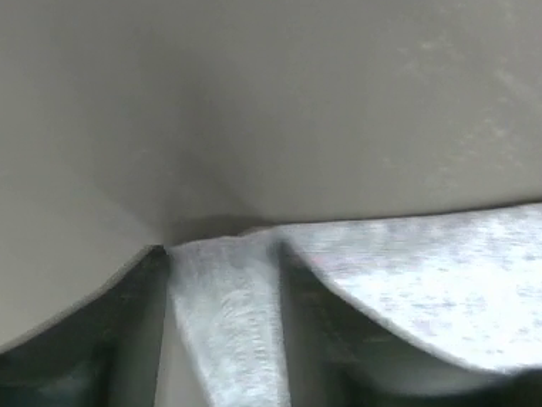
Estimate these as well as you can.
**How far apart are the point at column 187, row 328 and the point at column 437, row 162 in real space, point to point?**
3.3 in.

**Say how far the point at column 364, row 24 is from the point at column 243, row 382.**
4.3 in.

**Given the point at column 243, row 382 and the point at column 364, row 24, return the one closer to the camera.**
The point at column 364, row 24.

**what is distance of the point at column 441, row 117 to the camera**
5.1 in.

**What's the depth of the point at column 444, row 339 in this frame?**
6.2 in.

